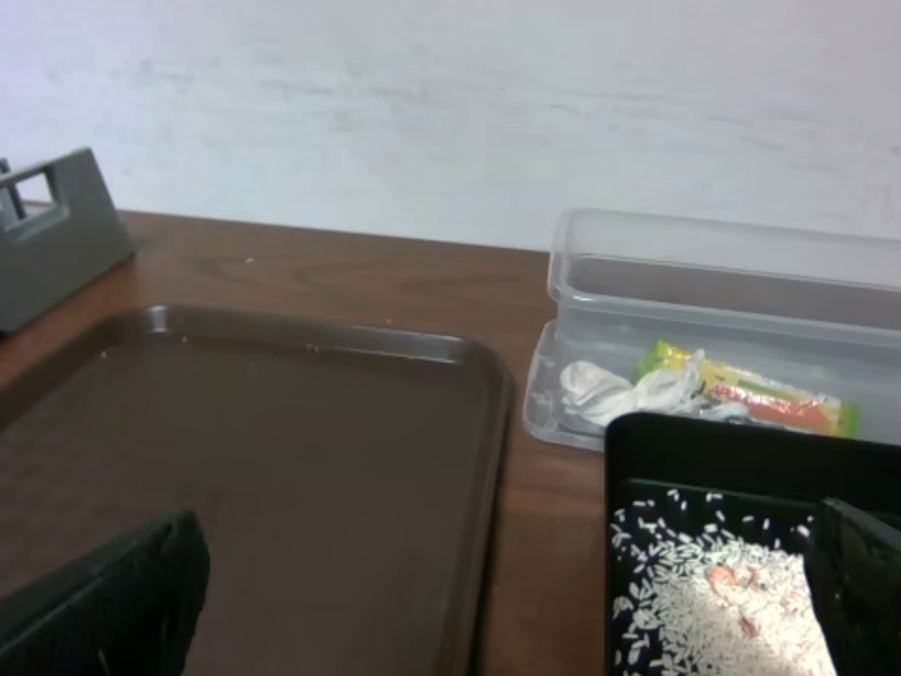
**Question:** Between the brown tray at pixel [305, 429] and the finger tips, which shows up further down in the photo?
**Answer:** In the photo, the finger tips appear further down.

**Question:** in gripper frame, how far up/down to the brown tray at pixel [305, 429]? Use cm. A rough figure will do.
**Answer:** Move 13 cm down.

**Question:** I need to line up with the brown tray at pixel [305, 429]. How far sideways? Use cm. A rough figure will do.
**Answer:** 11 cm to the left.

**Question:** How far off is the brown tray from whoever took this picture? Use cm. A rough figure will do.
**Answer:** 36 cm, roughly.

